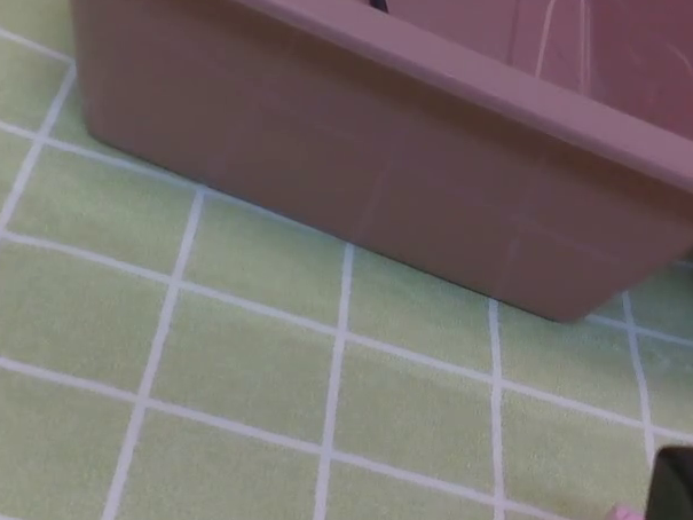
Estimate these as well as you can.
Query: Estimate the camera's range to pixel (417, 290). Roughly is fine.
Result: 31 cm.
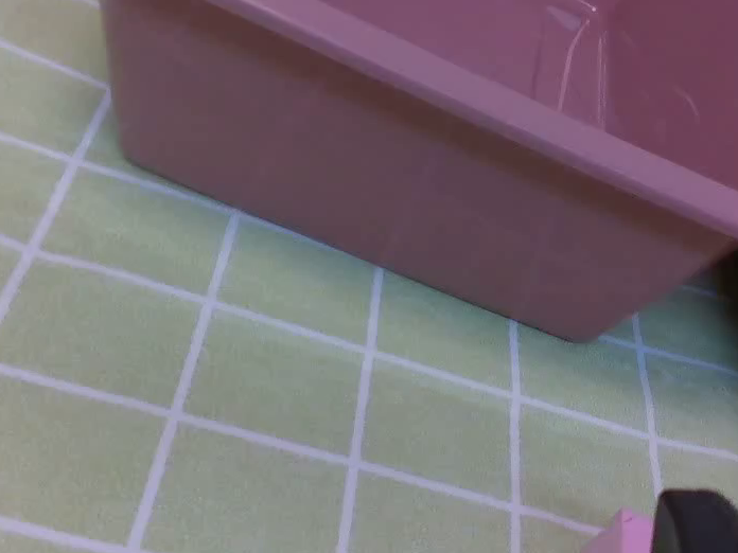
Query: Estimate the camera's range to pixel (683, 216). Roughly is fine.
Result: 25 cm.
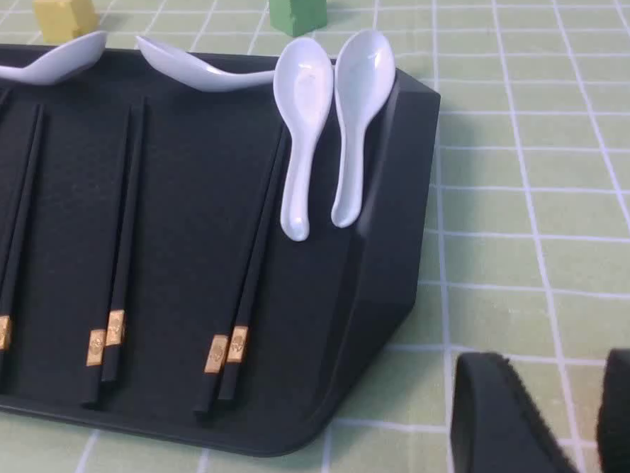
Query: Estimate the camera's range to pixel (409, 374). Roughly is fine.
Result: 28 cm.
